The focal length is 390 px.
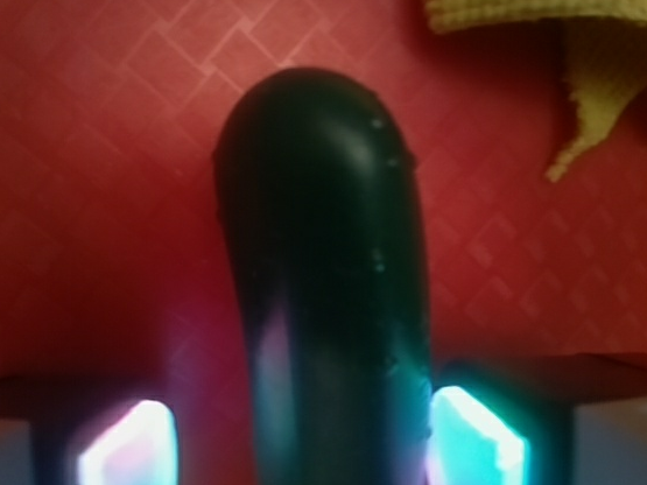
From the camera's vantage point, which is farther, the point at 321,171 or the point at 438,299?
the point at 438,299

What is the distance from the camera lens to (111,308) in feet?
0.184

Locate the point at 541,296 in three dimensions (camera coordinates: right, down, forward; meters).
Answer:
(0.042, 0.010, 0.075)

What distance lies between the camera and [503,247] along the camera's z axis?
70 mm

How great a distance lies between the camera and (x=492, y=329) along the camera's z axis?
73 millimetres

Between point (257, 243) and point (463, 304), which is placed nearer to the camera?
point (257, 243)

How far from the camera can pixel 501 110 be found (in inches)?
2.59

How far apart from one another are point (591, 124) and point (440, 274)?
0.037 m

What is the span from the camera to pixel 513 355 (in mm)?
75

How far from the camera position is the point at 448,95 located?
6.3 centimetres

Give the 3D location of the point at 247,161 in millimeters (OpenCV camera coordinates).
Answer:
(-8, -9, 43)

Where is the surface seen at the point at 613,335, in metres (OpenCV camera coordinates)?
(0.063, 0.020, 0.081)

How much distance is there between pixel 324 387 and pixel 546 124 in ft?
0.195

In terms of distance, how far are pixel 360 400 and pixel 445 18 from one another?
2.08 inches

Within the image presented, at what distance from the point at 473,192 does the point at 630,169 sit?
0.117 feet

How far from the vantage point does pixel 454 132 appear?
64 mm

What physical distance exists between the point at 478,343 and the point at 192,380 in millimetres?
52

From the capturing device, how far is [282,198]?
1.66 inches

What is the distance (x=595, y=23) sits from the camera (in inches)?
2.42

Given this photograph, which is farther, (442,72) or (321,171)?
(442,72)

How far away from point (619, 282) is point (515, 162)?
0.122 ft
